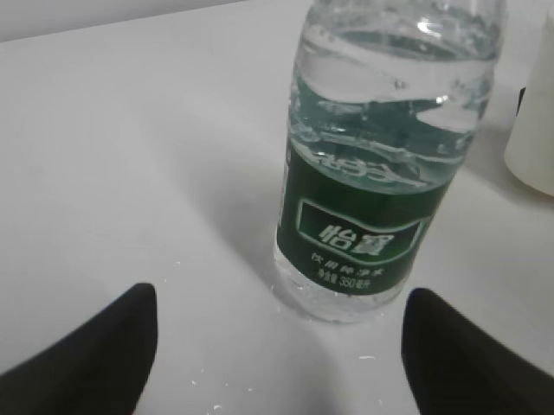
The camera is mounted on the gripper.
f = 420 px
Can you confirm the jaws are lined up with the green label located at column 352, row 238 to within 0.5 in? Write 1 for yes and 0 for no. 0
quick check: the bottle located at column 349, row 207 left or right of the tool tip Should be right.
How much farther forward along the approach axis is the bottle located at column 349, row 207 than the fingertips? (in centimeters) 1.1 cm forward.
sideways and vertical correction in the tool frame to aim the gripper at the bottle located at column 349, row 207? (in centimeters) Move 1.8 cm right and 2.7 cm up.
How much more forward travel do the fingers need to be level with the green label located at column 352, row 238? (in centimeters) Something like 1.4 cm.
